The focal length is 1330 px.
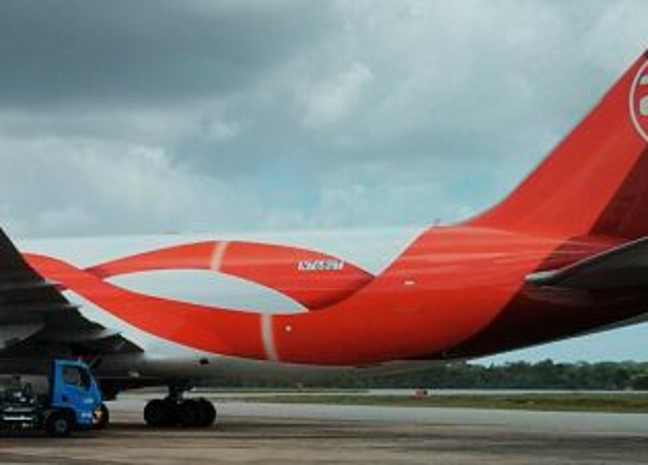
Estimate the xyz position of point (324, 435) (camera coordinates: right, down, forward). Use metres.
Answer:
(0.00, 4.53, 29.83)

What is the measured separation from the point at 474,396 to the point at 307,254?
5116cm

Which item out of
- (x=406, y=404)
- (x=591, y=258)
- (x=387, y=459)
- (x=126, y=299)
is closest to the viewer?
(x=387, y=459)

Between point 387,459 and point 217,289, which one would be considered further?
point 217,289

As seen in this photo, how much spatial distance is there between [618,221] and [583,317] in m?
2.17

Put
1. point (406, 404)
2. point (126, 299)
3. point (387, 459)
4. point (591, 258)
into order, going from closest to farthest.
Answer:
1. point (387, 459)
2. point (591, 258)
3. point (126, 299)
4. point (406, 404)

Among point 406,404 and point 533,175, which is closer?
point 533,175

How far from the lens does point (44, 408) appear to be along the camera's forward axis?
28114 mm

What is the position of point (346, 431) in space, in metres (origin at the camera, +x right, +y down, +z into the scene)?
(0.53, 4.75, 31.98)

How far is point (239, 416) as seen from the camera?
42.8 metres

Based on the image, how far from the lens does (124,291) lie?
3209cm

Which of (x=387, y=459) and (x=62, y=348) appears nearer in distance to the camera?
(x=387, y=459)

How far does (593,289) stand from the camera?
27355mm

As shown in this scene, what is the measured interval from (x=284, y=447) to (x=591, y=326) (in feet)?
24.9

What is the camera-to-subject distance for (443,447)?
81.0ft

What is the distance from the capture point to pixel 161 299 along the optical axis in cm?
3157

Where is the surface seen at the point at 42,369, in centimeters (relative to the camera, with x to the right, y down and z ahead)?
(-664, 323, 3100)

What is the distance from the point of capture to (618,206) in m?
28.4

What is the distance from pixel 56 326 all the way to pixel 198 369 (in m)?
3.62

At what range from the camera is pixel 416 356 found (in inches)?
1168

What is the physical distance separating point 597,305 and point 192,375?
9.85 m

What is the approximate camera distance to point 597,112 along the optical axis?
94.0 ft

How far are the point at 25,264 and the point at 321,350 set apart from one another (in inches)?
276
